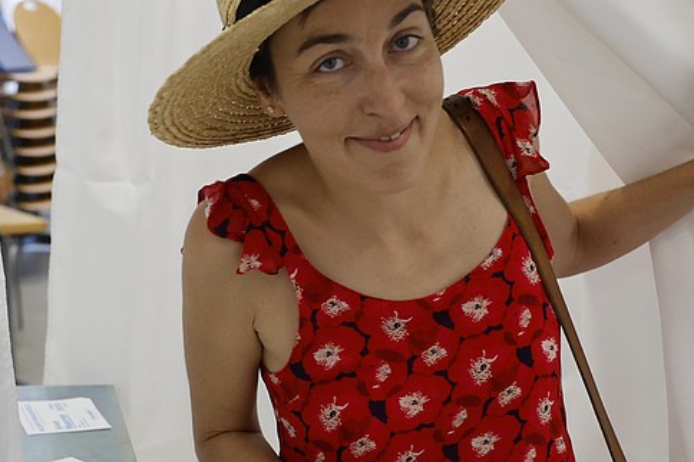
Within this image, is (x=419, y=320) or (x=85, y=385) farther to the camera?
(x=85, y=385)

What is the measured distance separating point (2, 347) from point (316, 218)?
70cm

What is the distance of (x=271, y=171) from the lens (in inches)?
61.2

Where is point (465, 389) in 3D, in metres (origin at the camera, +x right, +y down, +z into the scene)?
(0.13, 0.18, 1.48)

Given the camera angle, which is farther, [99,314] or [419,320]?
[99,314]

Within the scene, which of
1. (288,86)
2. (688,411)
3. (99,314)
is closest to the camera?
(288,86)

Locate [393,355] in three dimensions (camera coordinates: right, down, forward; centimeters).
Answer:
(5, 14, 147)

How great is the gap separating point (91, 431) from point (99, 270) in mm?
296

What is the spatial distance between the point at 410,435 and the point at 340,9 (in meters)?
0.48

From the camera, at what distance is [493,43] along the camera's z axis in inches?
84.3

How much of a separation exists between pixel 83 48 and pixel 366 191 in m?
0.65

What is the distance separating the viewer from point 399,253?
4.98 ft

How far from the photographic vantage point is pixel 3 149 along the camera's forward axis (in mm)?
5627

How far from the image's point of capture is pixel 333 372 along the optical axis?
1.47m

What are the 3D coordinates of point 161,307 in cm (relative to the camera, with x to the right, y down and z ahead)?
(-29, 12, 207)

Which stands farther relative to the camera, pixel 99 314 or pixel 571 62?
pixel 99 314

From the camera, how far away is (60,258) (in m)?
2.04

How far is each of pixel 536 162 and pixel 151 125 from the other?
1.53 ft

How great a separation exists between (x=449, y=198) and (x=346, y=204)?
0.13 meters

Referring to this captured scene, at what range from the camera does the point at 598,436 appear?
7.09 ft

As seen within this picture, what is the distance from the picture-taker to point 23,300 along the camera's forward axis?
6042 millimetres

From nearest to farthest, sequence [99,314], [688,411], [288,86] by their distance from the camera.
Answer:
1. [288,86]
2. [688,411]
3. [99,314]

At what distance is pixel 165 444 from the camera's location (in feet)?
6.94
